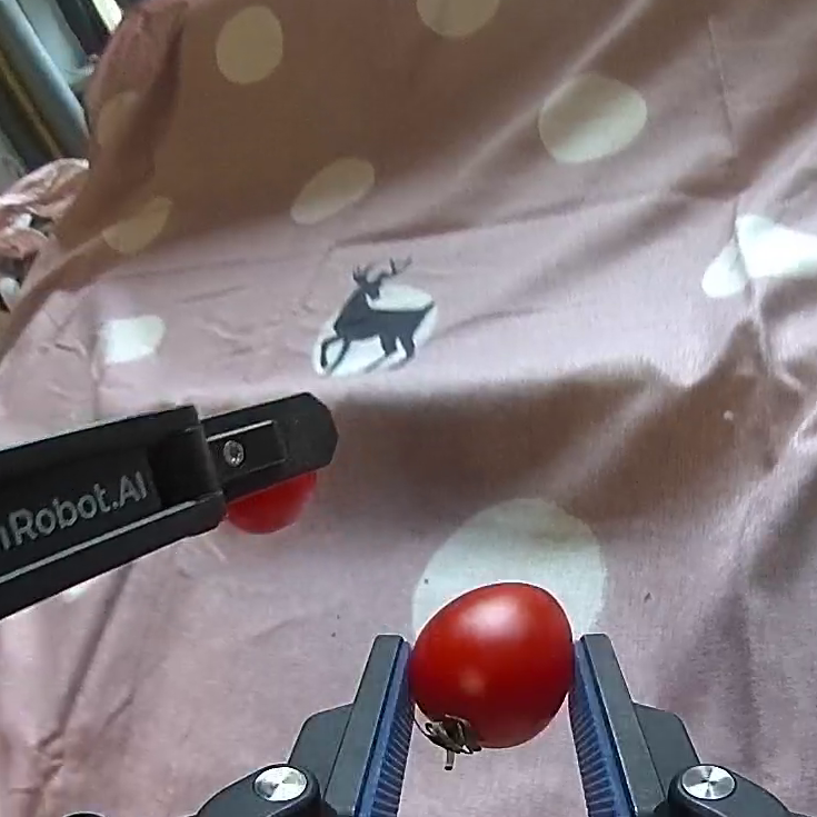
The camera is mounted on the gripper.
Suppose the image is mirrored across its horizontal midline. Is the dark tomato at pixel (276, 501) then left or right of centre? left
After a 90-degree counterclockwise rotation of the image, is the dark tomato at pixel (276, 501) positioned above or below the red tomato at pixel (492, 661)? below
With y measured upward from the image's bottom edge, is the y of the red tomato at pixel (492, 661) greater than the y of the dark tomato at pixel (276, 501)? no
